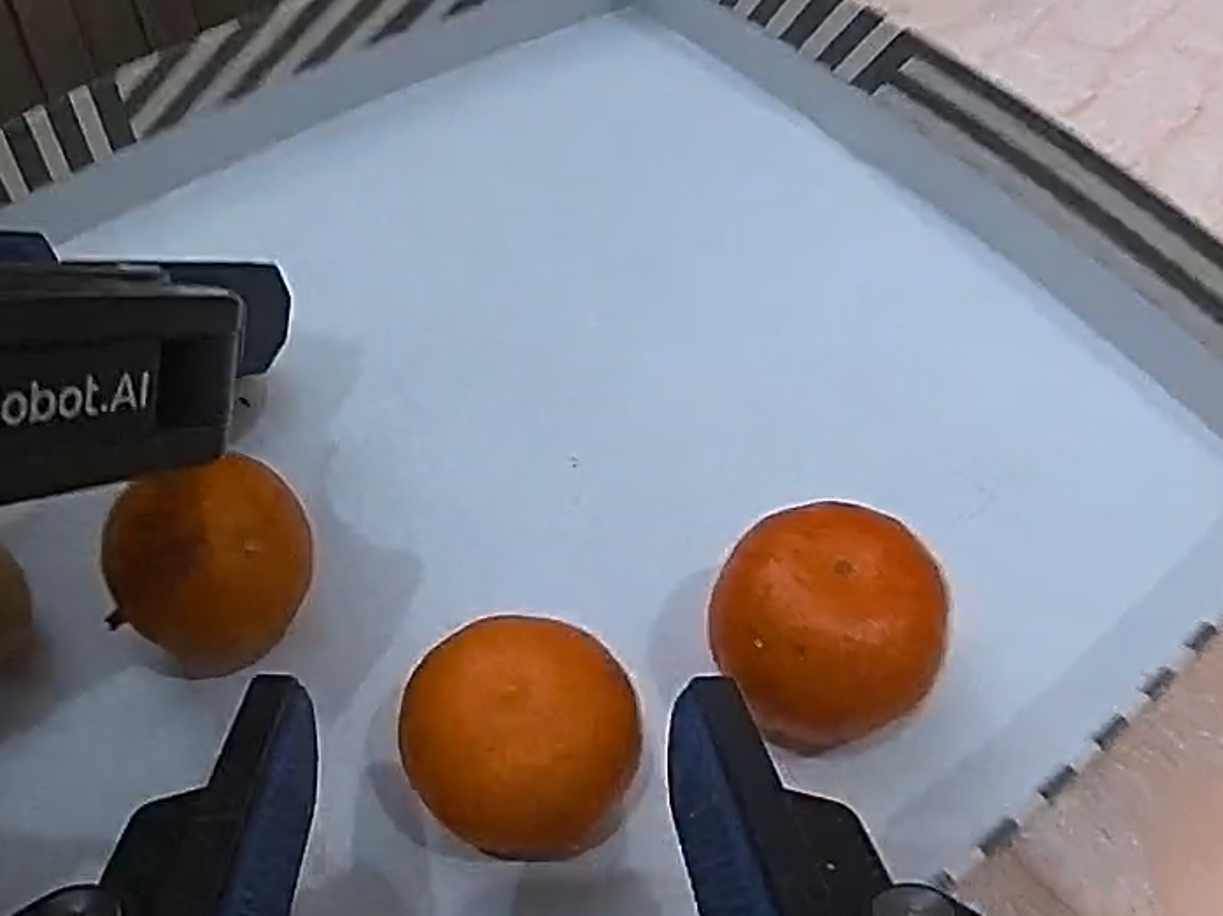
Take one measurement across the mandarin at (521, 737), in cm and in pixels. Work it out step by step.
Actual span ≈ 3.3 cm
Endpoints: (521, 615), (521, 864)
Span in the image = 864 - 615 = 249 px
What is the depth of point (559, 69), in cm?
26.5
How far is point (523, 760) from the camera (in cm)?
12.8
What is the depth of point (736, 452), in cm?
18.3
